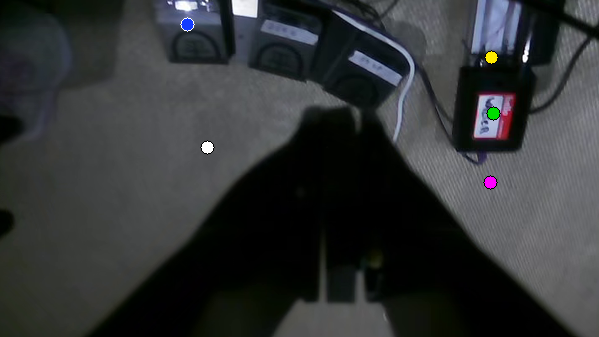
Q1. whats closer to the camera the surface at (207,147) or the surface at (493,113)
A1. surface at (493,113)

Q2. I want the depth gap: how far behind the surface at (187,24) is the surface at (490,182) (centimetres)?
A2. 13.8

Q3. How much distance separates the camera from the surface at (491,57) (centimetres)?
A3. 58.0

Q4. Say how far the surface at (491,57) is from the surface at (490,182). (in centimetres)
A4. 26.3

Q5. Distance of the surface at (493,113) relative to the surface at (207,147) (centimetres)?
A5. 44.2

